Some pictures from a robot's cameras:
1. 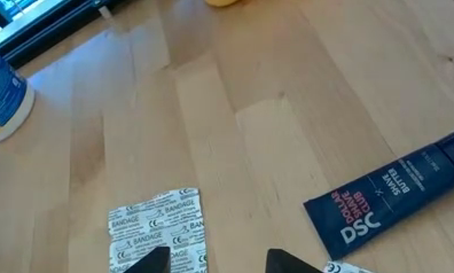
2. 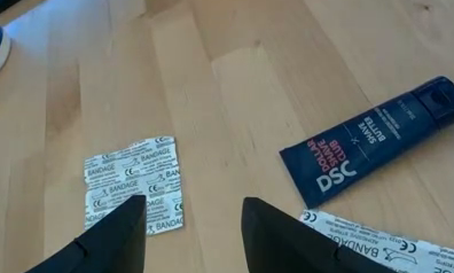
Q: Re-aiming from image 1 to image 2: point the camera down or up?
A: down
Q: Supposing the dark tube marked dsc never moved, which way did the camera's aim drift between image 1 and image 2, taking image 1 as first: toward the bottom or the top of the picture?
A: the bottom
